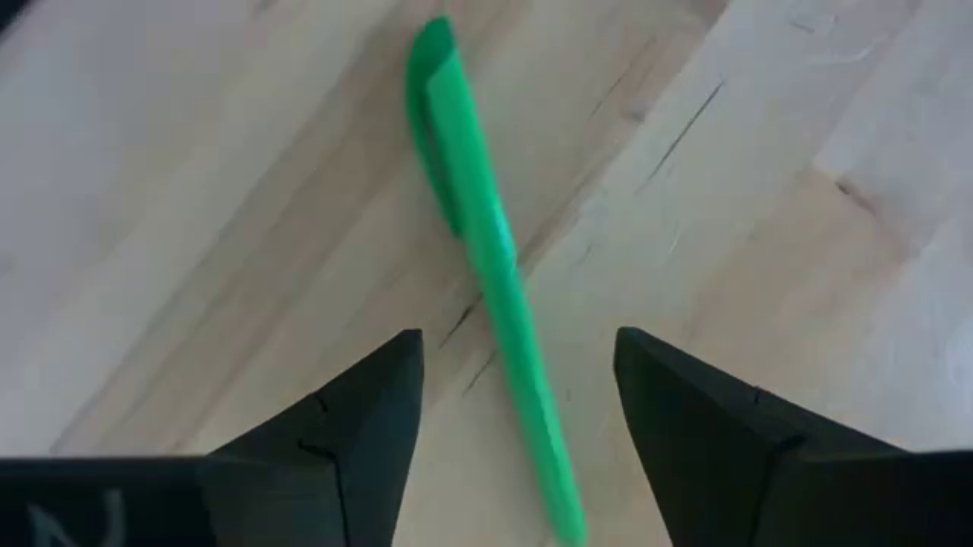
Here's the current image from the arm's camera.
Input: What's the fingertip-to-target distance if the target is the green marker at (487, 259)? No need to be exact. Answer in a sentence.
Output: It measures 3 cm.
